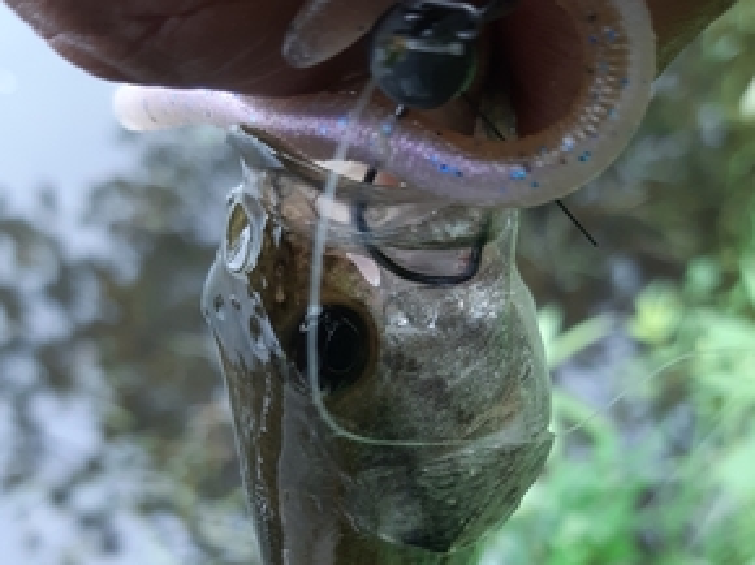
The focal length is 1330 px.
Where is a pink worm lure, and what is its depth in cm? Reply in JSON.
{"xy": [412, 139], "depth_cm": 11.9}
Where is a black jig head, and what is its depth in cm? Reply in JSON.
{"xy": [433, 45], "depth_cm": 11.0}
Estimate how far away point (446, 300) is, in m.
0.132
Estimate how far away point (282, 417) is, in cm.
14.3
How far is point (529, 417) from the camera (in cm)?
14.2
